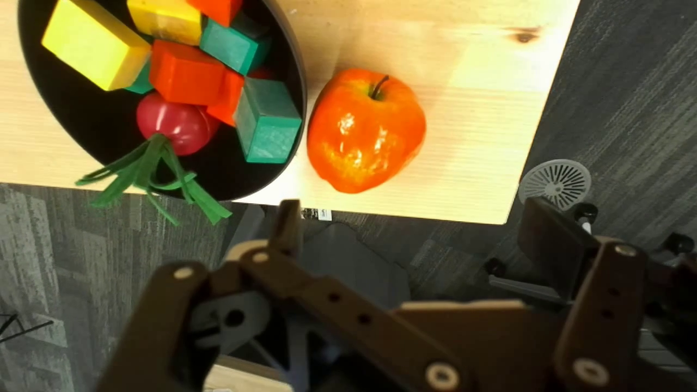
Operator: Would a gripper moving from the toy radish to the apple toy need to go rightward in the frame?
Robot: yes
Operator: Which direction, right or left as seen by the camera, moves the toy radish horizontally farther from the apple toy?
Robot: left
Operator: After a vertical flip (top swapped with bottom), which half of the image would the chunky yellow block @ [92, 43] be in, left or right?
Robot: left
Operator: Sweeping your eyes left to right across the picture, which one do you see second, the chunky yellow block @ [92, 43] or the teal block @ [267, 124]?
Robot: the teal block
